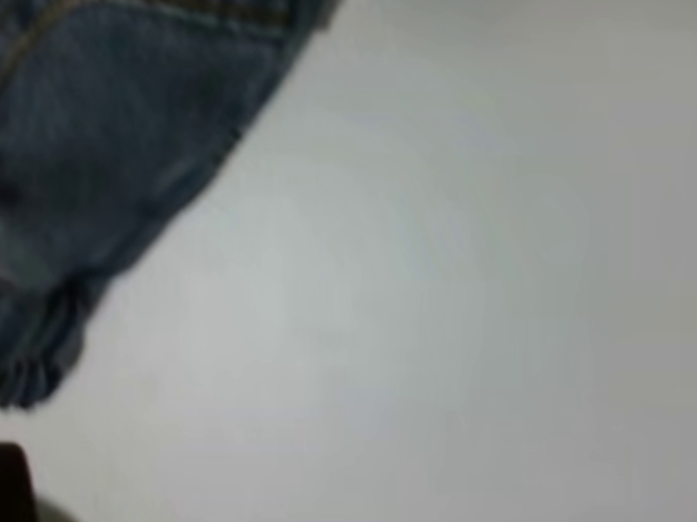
**Guess how far the point at x=523, y=233 is from the lens. Give it in cm.**
around 23.8 centimeters

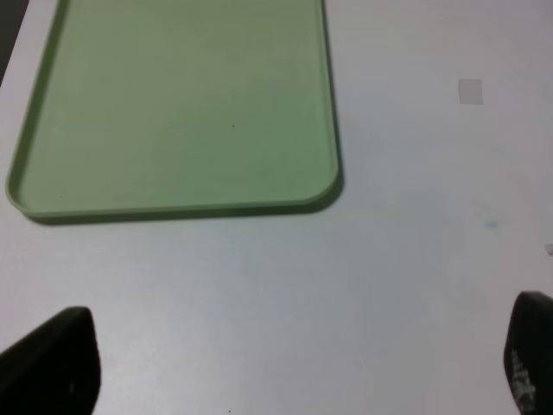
**Guess how far the point at x=107, y=23 is from the lens. Give it in cm.**
around 54.3 centimeters

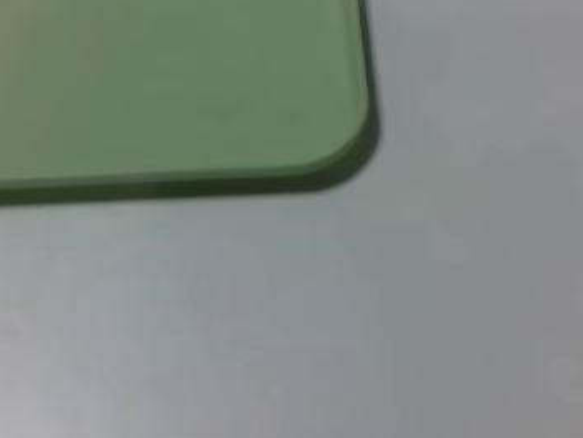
**Guess how far the point at x=164, y=428 is from the lens. Give it in cm.**
around 36.2 centimeters

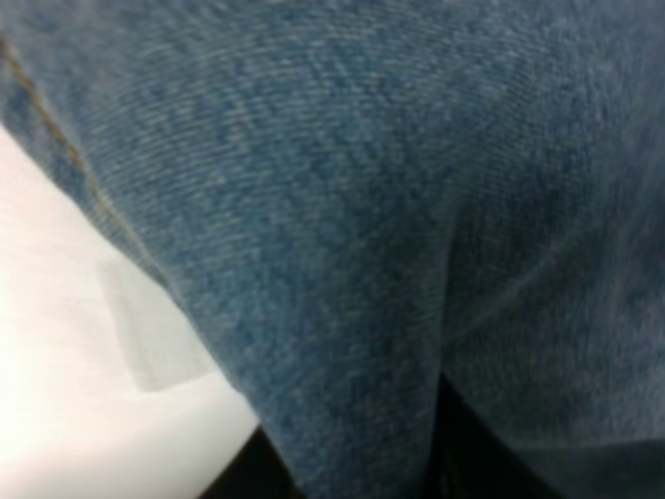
**Guess how far the point at x=75, y=321 is from the lens. Give it in cm.**
around 12.3 centimeters

